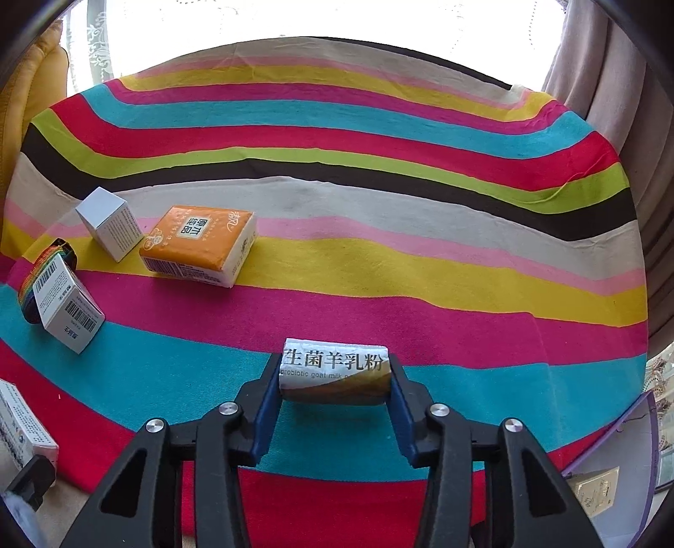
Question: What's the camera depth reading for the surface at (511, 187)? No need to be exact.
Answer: It's about 283 mm away.

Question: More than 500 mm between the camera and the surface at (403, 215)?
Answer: no

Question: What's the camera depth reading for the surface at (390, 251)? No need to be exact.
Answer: Approximately 181 mm.

